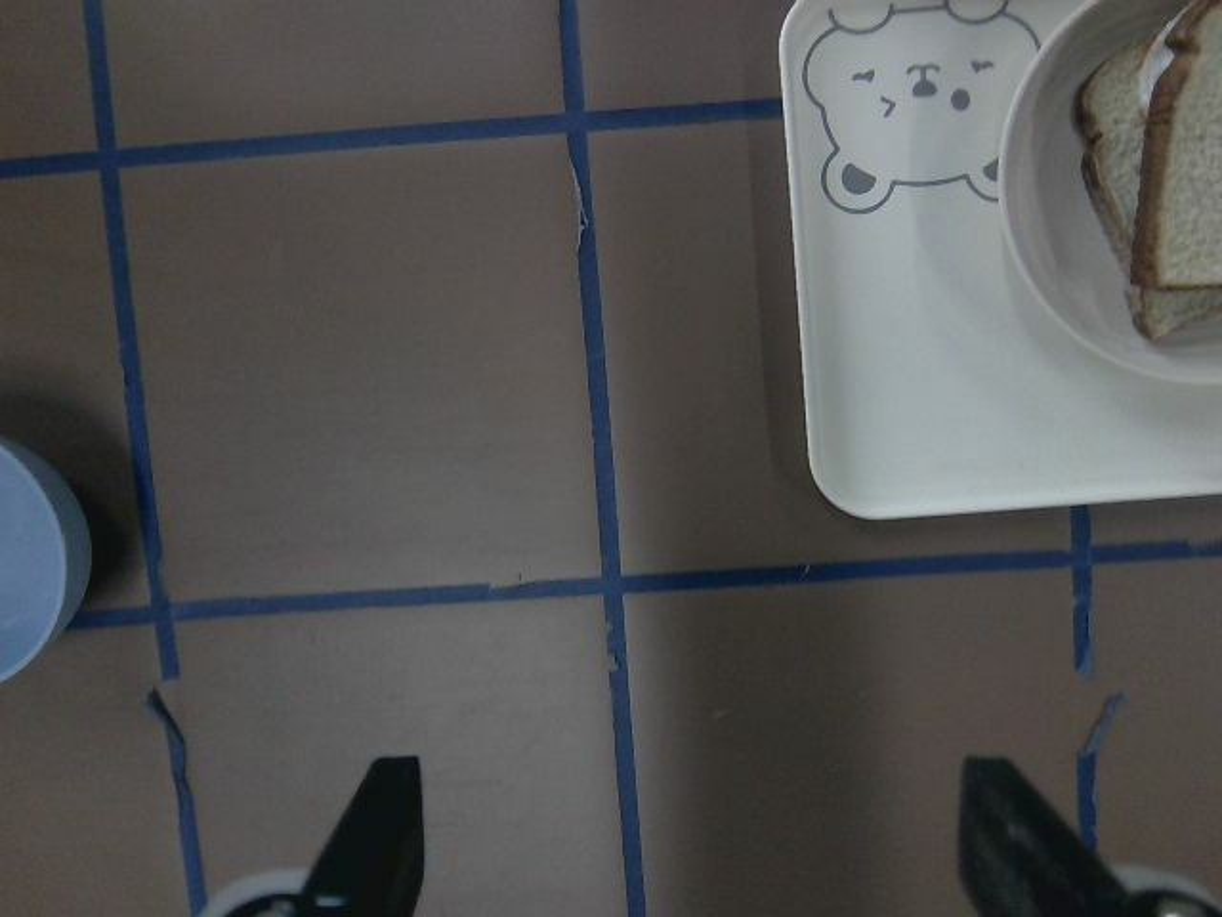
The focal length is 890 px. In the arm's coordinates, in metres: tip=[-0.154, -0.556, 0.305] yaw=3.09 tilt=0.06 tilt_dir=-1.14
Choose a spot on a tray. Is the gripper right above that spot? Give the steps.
Tray: pixel (898, 381)
Going straight down, the gripper lands at: (661, 535)
Gap right in the picture: about 0.123 m
Gap up in the picture: about 0.078 m
Picture right, in the arm's axes = (cos(yaw), sin(yaw)) = (cos(3.09), sin(3.09)) = (-0.999, 0.052)
Picture up, in the arm's axes = (-sin(yaw), cos(yaw)) = (-0.052, -0.999)
Move = gap right * picture right + gap up * picture up = 0.123 * (-0.999, 0.052) + 0.078 * (-0.052, -0.999) = (-0.127, -0.072) m
Target = tip + move = (-0.154, -0.556) + (-0.127, -0.072) = (-0.281, -0.628) m
Length of the move = sqrt((-0.127)^2 + (-0.072)^2) = 0.146 m
Lined up (within 0.02 m)? 0.146 >= 0.02, so no
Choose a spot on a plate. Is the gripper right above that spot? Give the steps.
Plate: pixel (1039, 268)
Going straight down, the gripper lands at: (661, 535)
Gap right in the picture: about 0.190 m
Gap up in the picture: about 0.133 m
Picture right, in the arm's axes = (cos(yaw), sin(yaw)) = (cos(3.09), sin(3.09)) = (-0.999, 0.052)
Picture up, in the arm's axes = (-sin(yaw), cos(yaw)) = (-0.052, -0.999)
Move = gap right * picture right + gap up * picture up = 0.190 * (-0.999, 0.052) + 0.133 * (-0.052, -0.999) = (-0.197, -0.123) m
Target = tip + move = (-0.154, -0.556) + (-0.197, -0.123) = (-0.351, -0.679) m
Length of the move = sqrt((-0.197)^2 + (-0.123)^2) = 0.232 m
Lined up (within 0.02 m)? 0.232 >= 0.02, so no
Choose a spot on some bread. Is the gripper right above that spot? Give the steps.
Bread: pixel (1177, 174)
Going straight down, the gripper lands at: (661, 535)
Gap right in the picture: about 0.217 m
Gap up in the picture: about 0.159 m
Picture right, in the arm's axes = (cos(yaw), sin(yaw)) = (cos(3.09), sin(3.09)) = (-0.999, 0.052)
Picture up, in the arm's axes = (-sin(yaw), cos(yaw)) = (-0.052, -0.999)
Move = gap right * picture right + gap up * picture up = 0.217 * (-0.999, 0.052) + 0.159 * (-0.052, -0.999) = (-0.225, -0.148) m
Target = tip + move = (-0.154, -0.556) + (-0.225, -0.148) = (-0.379, -0.704) m
Length of the move = sqrt((-0.225)^2 + (-0.148)^2) = 0.269 m
Lined up (within 0.02 m)? 0.269 >= 0.02, so no
